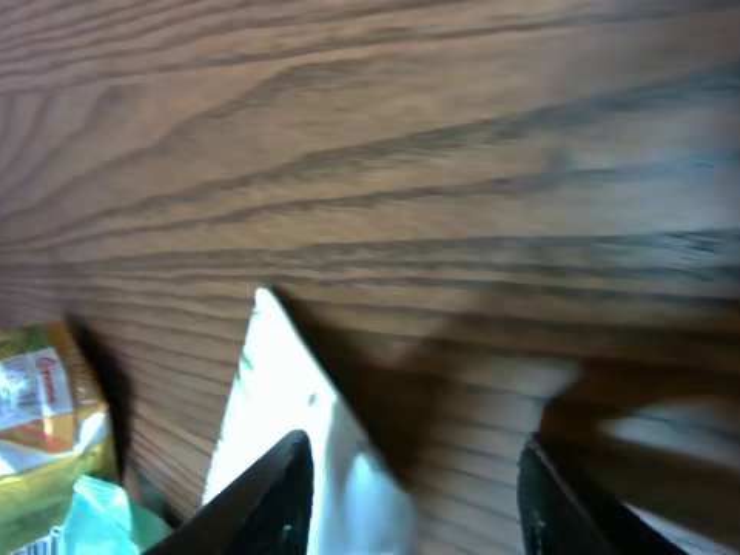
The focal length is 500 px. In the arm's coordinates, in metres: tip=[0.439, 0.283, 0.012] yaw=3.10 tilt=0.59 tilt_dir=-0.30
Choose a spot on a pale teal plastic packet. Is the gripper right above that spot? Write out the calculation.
Pale teal plastic packet: pixel (111, 526)
Where the gripper would land: (456, 416)
Offset right in the picture ≈ -0.138 m
Offset up in the picture ≈ -0.088 m
Picture right, in the arm's axes = (cos(yaw), sin(yaw)) = (cos(3.10), sin(3.10)) = (-0.999, 0.042)
Picture up, in the arm's axes = (-sin(yaw), cos(yaw)) = (-0.042, -0.999)
Move = offset right × picture right + offset up × picture up = -0.138 × (-0.999, 0.042) + (-0.088) × (-0.042, -0.999) = (0.142, 0.082) m
Target = tip + move = (0.439, 0.283) + (0.142, 0.082) = (0.581, 0.365) m
Distance to move = √(0.142² + 0.082²) = 0.164 m
Lined up (within 0.02 m)? 0.164 ≥ 0.02, so no
